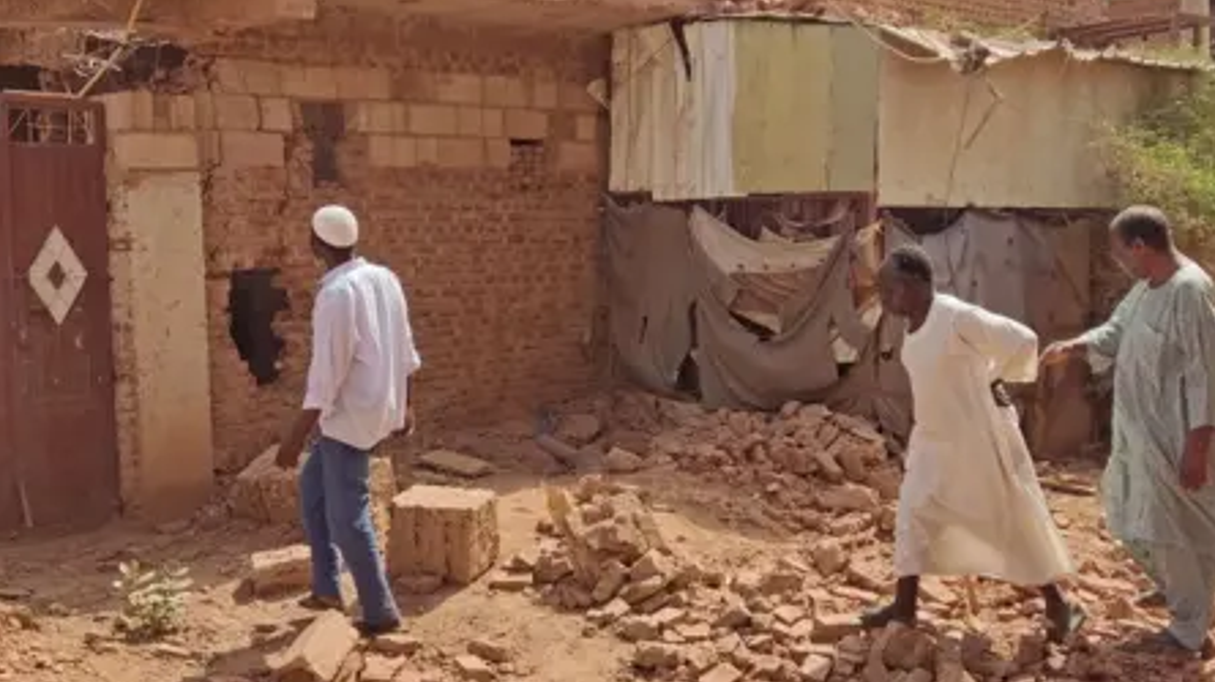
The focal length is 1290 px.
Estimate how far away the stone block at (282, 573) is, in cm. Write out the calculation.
Edges: (246, 571), (310, 571)
True span ≈ 30.5 cm
Apparent span = 310 - 246 = 64 px
Depth = focal length · true span / apparent span = 1290 · 30.5 / 64 = 614.8 cm
